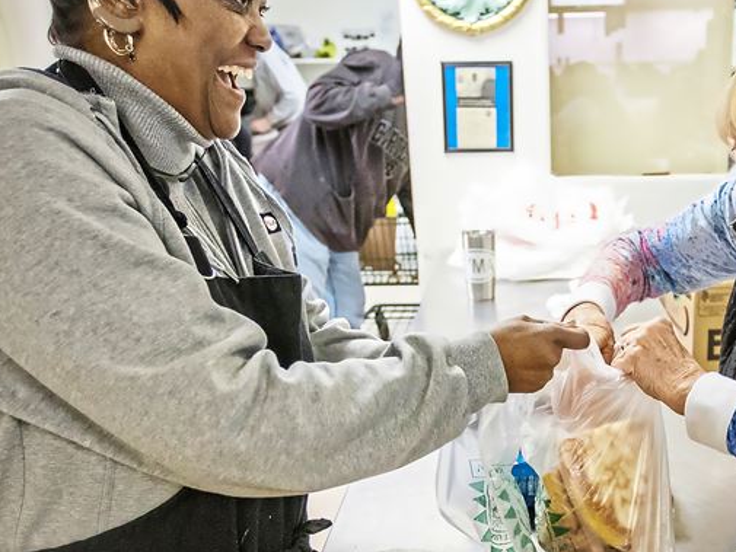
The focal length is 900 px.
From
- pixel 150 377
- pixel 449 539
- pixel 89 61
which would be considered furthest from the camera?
pixel 449 539

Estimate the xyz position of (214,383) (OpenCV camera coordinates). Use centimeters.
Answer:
(-14, 10, 84)

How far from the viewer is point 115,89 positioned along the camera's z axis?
3.54 ft

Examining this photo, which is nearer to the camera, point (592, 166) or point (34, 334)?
point (34, 334)

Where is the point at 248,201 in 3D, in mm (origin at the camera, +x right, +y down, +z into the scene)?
(-165, -101, 1329)

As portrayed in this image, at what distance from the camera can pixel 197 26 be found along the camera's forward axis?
110cm

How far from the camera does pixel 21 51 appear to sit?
5617 mm

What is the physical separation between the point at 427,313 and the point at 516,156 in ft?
4.78

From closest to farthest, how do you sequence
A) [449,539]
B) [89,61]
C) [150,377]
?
1. [150,377]
2. [89,61]
3. [449,539]

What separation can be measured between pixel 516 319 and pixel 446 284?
205 cm

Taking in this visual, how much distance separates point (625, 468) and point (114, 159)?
734mm

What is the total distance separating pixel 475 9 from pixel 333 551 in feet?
9.24

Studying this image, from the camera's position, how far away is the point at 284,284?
1.10 m

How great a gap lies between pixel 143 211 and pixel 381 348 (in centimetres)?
51

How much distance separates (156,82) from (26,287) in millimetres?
357

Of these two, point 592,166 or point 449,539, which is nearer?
point 449,539

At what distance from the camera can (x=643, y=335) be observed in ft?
4.21

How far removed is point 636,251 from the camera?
1.85m

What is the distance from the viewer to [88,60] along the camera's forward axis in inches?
42.5

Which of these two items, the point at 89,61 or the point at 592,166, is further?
the point at 592,166

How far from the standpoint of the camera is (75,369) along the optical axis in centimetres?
85

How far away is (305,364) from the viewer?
0.93 metres

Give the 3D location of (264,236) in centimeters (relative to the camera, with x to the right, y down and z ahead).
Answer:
(-14, -5, 129)
